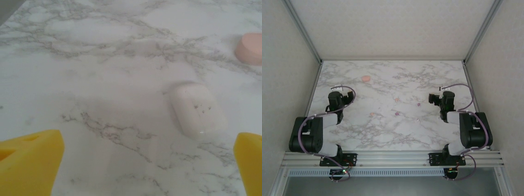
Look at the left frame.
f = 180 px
| farther from camera (the round pink case at 261,48 vs the white oblong charging case at 198,110) | the round pink case |
| 3D dist the white oblong charging case at 198,110 to the round pink case at 261,48 | 12.4 centimetres |
| the white oblong charging case at 198,110 grip opening | 4.3 centimetres |
